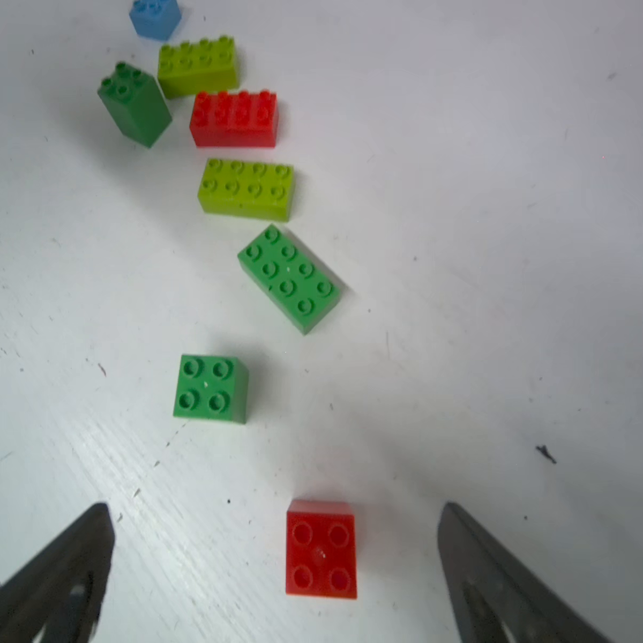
(1) hmm, the square dark-green plastic brick at (212, 378)... left of my hand or right?
A) right
B) left
Solution: B
(2) Looking at the gripper, is the square red plastic brick at (320, 523) off to its left or its right?
A) right
B) left
Solution: A
(3) how far till the fingertips are even with the square dark-green plastic brick at (212, 378)
A) 6.5 cm
B) 9.5 cm
Solution: B
(4) Compute the distance along the gripper's forward axis from the finger tips to the square red plastic brick at (320, 523).
A) 2.7 cm
B) 1.6 cm
C) 4.8 cm
Solution: C
